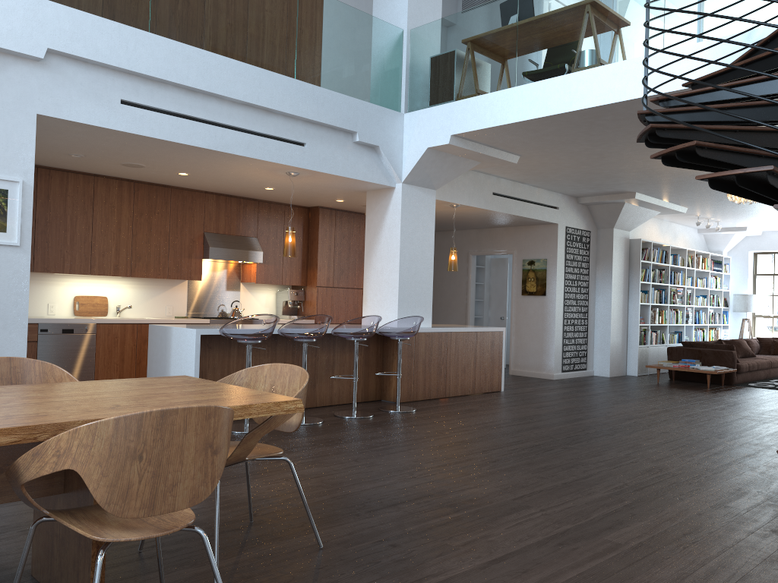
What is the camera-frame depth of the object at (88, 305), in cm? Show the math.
Edge pixels: (73, 306), (108, 306)
Real span across the view ~ 41.0 cm
Apparent span = 108 - 73 = 35 px
Focal length ~ 670 px
Depth = focal length * real span / apparent span = 670 * 41.0 / 35 = 784.9 cm
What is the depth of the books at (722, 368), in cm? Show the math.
Edge pixels: (710, 367), (730, 367)
Real span across the view ~ 31.6 cm
Apparent span = 730 - 710 = 20 px
Depth = focal length * real span / apparent span = 670 * 31.6 / 20 = 1058.6 cm
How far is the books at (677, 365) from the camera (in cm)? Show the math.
Edge pixels: (662, 365), (689, 365)
Real span across the view ~ 42.9 cm
Apparent span = 689 - 662 = 27 px
Depth = focal length * real span / apparent span = 670 * 42.9 / 27 = 1064.6 cm
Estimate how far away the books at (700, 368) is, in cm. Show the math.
Edge pixels: (689, 367), (715, 369)
Real span across the view ~ 41.2 cm
Apparent span = sqrt((715 - 689)**2 + (369 - 367)**2) = 26 px
Depth = focal length * real span / apparent span = 670 * 41.2 / 26 = 1061.7 cm
